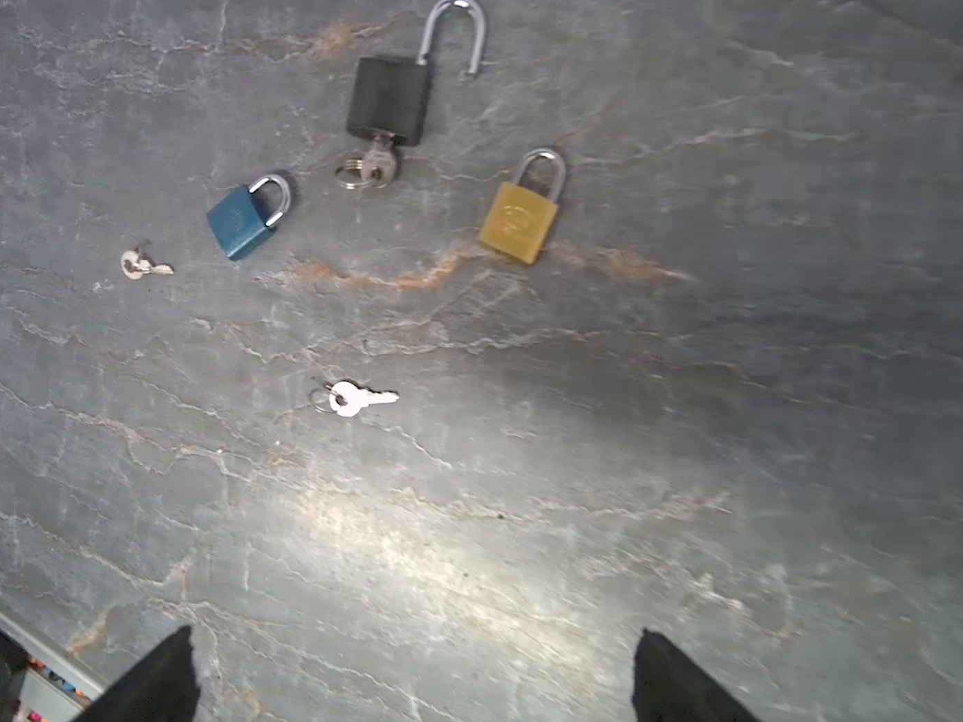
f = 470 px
Taken left-right from the claw, the black padlock at (390, 93) is located 7 mm to the left.
The forward offset of the black padlock at (390, 93) from the gripper's fingertips along the approach axis is 173 mm.
The distance separating the brass padlock at (519, 220) from the fingertips is 156 mm.
Looking down the gripper's axis, the fingertips are behind the blue padlock at (238, 223) by 170 mm.
In the camera picture, the jaws need to travel toward the blue padlock at (238, 223) by going up.
The along-axis distance from the fingertips to the key at (348, 399) works out to 135 mm.
For alignment with the blue padlock at (238, 223), the direction of travel is left.
In the wrist view, the vertical jog that puts the tool tip in line with the black padlock at (390, 93) is 105 mm up.
